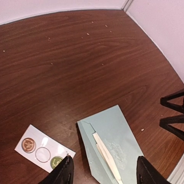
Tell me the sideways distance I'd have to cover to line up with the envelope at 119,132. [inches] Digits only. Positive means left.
-1.5
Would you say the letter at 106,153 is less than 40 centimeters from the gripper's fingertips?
yep
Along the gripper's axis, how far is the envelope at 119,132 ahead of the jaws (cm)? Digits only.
18.4
